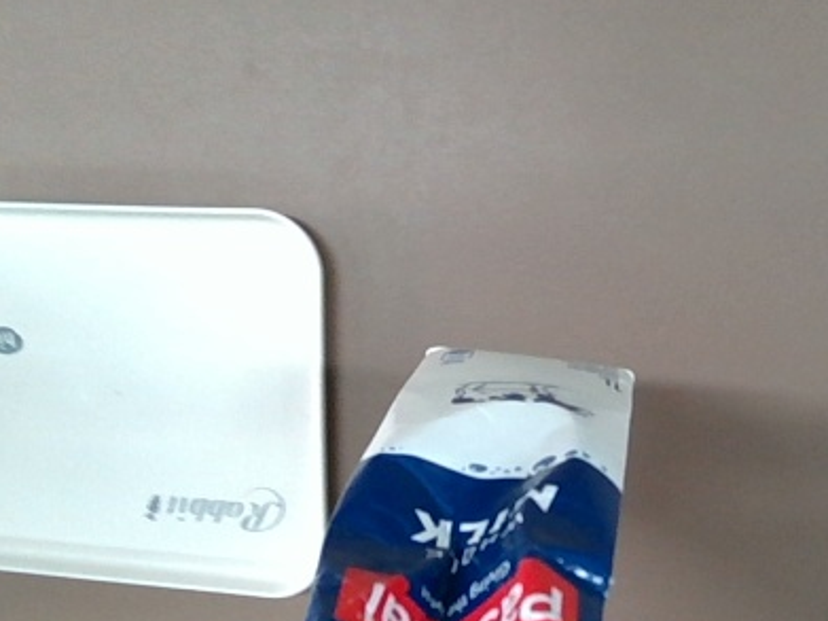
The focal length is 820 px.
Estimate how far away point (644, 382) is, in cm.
43.3
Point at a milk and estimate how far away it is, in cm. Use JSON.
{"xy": [475, 571], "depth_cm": 13.6}
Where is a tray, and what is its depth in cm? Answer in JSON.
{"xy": [85, 410], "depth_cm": 48.9}
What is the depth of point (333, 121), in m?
0.429
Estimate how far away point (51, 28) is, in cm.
44.2
